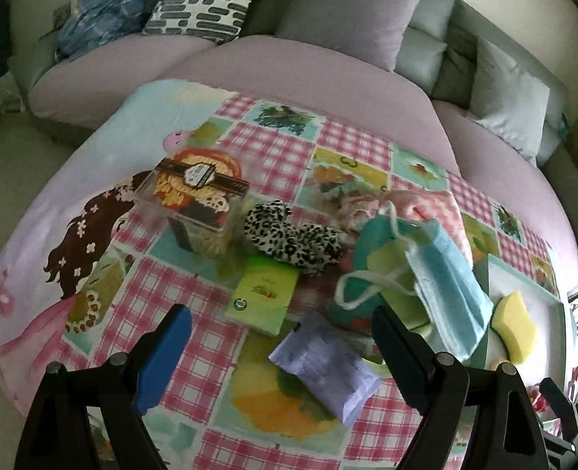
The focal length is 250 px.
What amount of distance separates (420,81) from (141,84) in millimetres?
930

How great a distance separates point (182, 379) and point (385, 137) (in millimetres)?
483

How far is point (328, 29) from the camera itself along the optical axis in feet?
1.964

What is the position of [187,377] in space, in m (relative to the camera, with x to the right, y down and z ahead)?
(-0.084, 0.120, 0.175)

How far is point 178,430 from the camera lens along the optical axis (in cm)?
14.7

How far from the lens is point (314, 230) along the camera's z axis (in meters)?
0.249

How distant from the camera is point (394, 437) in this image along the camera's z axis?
0.168m

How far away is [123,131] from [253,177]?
23.2 cm

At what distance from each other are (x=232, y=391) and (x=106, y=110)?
0.753m

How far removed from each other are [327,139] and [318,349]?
0.980ft

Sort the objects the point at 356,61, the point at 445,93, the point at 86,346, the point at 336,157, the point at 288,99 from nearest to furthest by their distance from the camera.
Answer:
the point at 86,346 → the point at 336,157 → the point at 288,99 → the point at 356,61 → the point at 445,93

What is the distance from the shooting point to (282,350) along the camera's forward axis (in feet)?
0.623

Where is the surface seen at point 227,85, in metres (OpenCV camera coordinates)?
(-0.121, -0.303, 0.434)

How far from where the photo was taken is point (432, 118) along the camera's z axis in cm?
55.8

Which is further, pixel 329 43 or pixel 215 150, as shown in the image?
pixel 329 43

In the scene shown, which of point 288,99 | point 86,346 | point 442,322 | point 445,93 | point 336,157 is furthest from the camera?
point 445,93

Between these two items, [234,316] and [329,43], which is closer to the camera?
[234,316]

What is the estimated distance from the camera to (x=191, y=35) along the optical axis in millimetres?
632

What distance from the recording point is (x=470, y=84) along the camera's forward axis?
638 mm

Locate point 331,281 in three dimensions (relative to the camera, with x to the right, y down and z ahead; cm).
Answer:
(4.2, 4.7, 24.8)

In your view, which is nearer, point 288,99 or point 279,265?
point 279,265

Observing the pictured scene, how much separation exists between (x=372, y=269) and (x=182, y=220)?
150 millimetres

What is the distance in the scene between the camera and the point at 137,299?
0.657 ft
